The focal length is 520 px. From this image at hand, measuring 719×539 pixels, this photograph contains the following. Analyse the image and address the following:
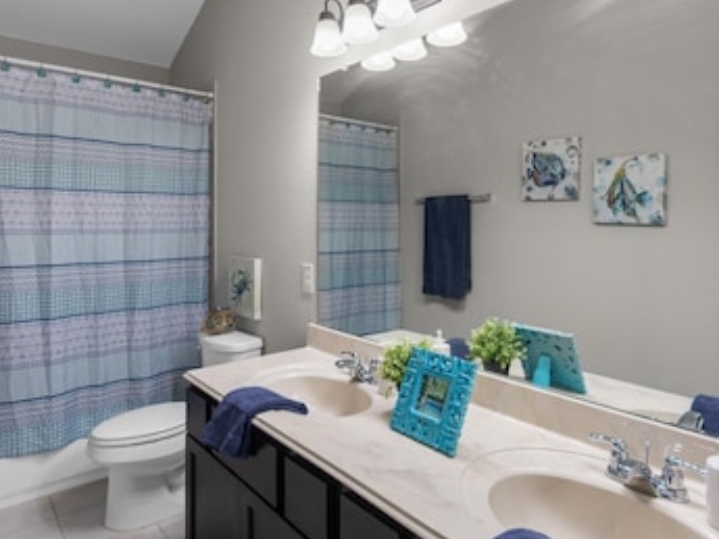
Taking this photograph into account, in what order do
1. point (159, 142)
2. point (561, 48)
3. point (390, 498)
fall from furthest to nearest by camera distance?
point (159, 142) → point (561, 48) → point (390, 498)

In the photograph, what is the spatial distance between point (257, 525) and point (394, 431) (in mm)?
468

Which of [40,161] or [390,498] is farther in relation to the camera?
[40,161]

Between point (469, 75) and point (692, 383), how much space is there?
993mm

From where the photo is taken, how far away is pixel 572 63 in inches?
49.2

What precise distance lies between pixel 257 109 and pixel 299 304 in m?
0.98

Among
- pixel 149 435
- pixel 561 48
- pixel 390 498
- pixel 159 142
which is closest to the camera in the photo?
pixel 390 498

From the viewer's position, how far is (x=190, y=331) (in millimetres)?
2945

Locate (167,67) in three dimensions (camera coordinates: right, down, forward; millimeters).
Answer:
(-1319, -1408, 3483)

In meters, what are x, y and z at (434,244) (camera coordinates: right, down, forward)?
(0.24, -0.09, 1.65)

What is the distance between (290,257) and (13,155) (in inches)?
53.5

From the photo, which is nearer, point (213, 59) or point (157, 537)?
point (157, 537)

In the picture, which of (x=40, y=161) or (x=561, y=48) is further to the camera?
(x=40, y=161)

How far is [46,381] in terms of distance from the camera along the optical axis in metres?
2.52

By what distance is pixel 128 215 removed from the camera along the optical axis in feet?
8.83

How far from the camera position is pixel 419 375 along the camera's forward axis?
4.38ft

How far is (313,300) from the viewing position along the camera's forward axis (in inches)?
87.2

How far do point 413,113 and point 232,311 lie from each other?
1.56m

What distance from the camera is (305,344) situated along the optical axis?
228 centimetres

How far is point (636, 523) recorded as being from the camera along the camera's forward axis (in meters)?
1.00

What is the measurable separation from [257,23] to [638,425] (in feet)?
7.61

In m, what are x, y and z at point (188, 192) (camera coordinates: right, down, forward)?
(-0.95, -0.44, 2.88)

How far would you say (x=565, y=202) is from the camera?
129 centimetres
